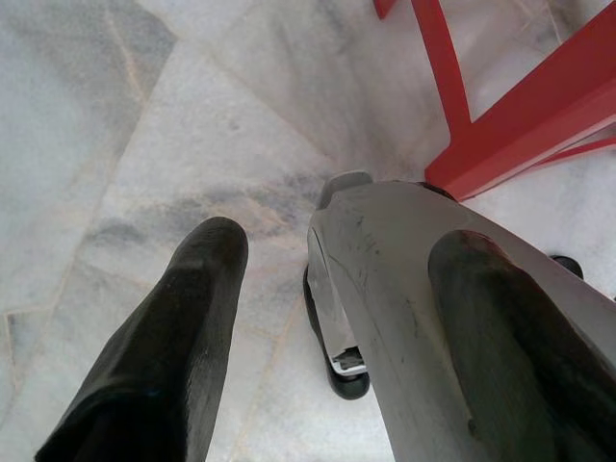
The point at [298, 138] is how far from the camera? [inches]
22.2 inches

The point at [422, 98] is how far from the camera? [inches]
22.3 inches

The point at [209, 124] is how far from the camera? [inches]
22.2 inches

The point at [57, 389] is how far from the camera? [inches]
21.8 inches

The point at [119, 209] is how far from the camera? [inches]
22.1 inches

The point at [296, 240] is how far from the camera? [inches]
22.1 inches

